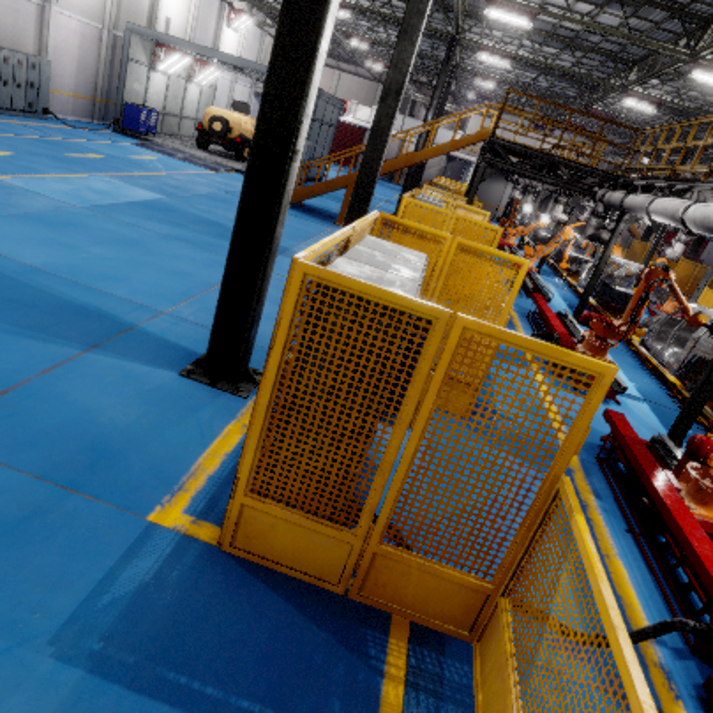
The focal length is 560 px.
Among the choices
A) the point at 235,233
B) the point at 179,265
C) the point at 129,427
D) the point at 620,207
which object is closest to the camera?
the point at 129,427

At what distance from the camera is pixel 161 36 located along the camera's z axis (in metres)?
24.4

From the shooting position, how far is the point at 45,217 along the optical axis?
10.5 metres

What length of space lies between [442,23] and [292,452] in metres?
30.9

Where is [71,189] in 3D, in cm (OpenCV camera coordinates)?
(-669, -388, 1320)

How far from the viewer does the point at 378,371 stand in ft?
11.6

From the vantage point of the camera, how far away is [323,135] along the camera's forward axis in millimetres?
31539

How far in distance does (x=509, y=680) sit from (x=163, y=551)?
242 centimetres

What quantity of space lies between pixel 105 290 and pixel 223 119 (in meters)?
21.7

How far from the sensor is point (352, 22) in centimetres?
3589

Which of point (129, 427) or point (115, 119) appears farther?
point (115, 119)

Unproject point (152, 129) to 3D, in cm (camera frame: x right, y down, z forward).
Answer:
(-976, -1078, 2711)

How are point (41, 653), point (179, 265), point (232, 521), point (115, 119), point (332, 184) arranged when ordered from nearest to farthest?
point (41, 653), point (232, 521), point (179, 265), point (332, 184), point (115, 119)

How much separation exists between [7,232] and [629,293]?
677 inches

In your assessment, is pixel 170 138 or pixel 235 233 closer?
pixel 235 233

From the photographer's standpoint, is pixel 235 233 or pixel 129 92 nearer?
pixel 235 233

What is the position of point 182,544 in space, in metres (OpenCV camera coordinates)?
(-1.28, 1.38, 4.07)

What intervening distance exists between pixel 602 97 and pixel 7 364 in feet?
100.0

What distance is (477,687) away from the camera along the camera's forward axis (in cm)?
363

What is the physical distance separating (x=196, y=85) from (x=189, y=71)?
4.17 feet

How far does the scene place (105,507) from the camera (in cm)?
417

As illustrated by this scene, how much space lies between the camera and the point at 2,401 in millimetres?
4984

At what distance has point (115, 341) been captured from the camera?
6.74 metres
